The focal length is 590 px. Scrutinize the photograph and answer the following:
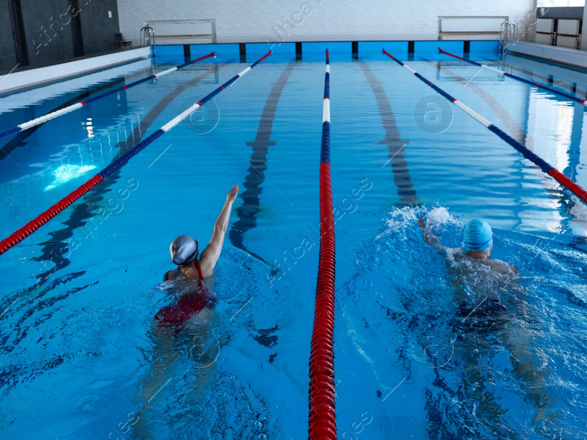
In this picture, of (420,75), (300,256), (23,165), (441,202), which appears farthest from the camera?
(420,75)

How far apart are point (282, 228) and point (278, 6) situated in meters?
16.7

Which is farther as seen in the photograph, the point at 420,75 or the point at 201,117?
the point at 420,75

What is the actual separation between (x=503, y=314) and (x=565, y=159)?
11.4ft

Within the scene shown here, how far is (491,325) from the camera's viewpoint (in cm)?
275

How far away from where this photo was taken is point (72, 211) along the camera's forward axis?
15.6 feet

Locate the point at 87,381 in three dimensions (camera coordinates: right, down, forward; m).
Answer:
(-0.93, 0.73, 2.66)

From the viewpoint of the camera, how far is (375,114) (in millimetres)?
8148

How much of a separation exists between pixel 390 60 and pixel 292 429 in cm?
1481

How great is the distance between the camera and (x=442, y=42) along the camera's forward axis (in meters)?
18.5

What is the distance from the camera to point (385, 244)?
384 cm

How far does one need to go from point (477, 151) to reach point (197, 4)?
1557cm

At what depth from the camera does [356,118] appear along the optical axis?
7900 millimetres

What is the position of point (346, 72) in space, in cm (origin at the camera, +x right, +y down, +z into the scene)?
(122, -337, 1338)

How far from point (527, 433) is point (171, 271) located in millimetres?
1922

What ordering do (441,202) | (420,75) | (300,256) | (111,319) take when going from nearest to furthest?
(111,319)
(300,256)
(441,202)
(420,75)

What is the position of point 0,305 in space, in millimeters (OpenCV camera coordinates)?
(-1610, 474, 3282)

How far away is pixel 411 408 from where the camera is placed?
239 centimetres

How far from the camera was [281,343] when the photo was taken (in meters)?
2.91

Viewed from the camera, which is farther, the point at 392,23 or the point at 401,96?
the point at 392,23

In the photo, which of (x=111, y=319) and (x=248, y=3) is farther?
(x=248, y=3)

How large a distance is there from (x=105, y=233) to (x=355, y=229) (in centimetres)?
180

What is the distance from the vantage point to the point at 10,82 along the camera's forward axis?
1130 centimetres
